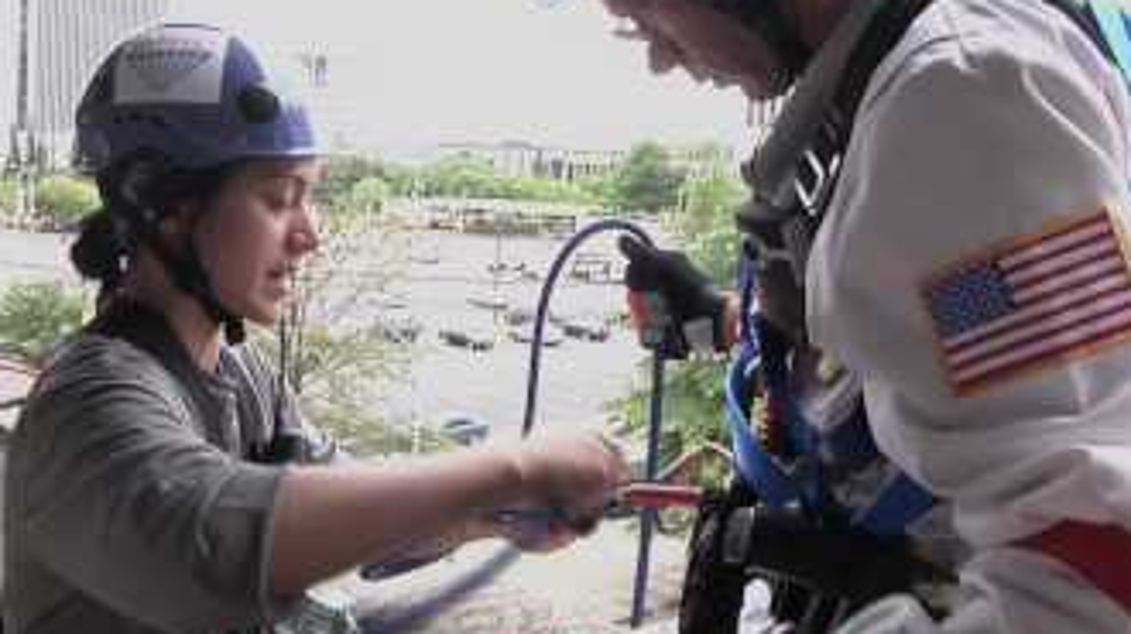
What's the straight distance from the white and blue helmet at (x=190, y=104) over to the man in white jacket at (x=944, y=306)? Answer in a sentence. Between the white and blue helmet at (x=190, y=104) and the man in white jacket at (x=944, y=306), the distance is 1.04 metres.
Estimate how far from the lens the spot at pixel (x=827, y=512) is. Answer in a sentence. The range from the camera to the spot at pixel (x=827, y=512) is 1.37 metres.
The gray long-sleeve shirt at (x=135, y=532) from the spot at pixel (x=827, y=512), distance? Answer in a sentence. The estimated distance from the spot at pixel (x=827, y=512) to the gray long-sleeve shirt at (x=135, y=532) is 0.71 metres.
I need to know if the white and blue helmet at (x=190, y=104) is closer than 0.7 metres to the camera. no
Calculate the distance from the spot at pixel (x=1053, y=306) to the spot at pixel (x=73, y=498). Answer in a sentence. The real-world distance between the spot at pixel (x=1053, y=306) and the spot at pixel (x=73, y=498) is approximately 0.99 metres.
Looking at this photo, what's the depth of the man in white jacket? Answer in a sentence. In this image, the depth of the man in white jacket is roughly 1.03 metres.
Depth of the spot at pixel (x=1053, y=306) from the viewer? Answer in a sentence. Seen from the camera, the spot at pixel (x=1053, y=306) lies at a depth of 0.99 metres.
